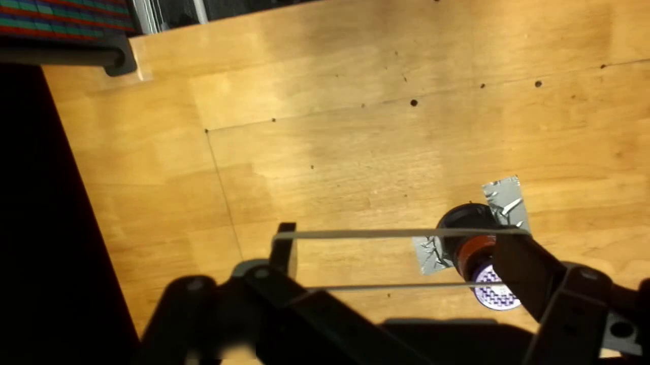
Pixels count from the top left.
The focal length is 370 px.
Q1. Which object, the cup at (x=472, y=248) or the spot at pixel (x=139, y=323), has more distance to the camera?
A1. spot at pixel (x=139, y=323)

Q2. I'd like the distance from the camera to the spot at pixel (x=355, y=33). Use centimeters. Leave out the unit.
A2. 49.3

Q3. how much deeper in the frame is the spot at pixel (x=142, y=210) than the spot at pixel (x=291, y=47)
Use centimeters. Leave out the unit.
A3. 9.6

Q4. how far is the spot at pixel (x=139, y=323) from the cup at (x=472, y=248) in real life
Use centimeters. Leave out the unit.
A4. 58.3

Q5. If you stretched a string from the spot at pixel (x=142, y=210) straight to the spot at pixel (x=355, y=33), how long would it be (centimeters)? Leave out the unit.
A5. 42.8

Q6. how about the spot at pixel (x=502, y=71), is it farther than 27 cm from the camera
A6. Yes.

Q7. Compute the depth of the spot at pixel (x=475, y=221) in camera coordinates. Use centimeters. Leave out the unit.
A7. 53.6

